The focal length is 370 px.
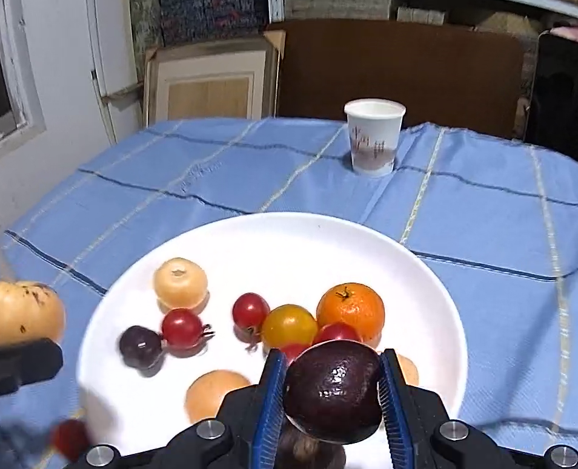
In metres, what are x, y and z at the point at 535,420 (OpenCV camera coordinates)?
(0.149, 0.113, 0.171)

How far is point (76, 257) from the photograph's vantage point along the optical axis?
37.6cm

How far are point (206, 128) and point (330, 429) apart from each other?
2.096 feet

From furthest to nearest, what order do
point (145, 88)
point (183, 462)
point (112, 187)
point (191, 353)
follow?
point (145, 88)
point (112, 187)
point (191, 353)
point (183, 462)

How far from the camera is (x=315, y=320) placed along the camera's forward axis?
237mm

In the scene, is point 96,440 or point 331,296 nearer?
point 96,440

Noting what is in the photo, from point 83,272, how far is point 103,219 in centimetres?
10.2

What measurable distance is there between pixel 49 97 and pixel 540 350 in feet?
5.200

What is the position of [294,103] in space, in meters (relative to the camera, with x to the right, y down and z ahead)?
(0.011, -0.485, 1.325)

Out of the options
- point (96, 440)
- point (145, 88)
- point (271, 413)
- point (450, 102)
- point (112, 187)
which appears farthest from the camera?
point (145, 88)

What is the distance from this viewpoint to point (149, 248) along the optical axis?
1.220 ft

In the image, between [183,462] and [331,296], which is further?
[331,296]

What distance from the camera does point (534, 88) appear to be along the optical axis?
2.956 ft

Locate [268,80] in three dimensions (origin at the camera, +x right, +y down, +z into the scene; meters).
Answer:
(-0.084, -0.561, 1.275)

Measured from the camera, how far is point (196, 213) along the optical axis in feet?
1.379

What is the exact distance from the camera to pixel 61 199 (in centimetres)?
48.4

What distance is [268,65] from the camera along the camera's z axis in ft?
4.120

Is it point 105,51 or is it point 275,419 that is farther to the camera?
point 105,51

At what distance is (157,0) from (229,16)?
42.1cm

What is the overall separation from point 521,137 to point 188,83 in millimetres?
1261

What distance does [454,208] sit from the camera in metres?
0.387

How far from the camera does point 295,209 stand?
1.350 ft

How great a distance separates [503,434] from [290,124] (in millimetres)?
550
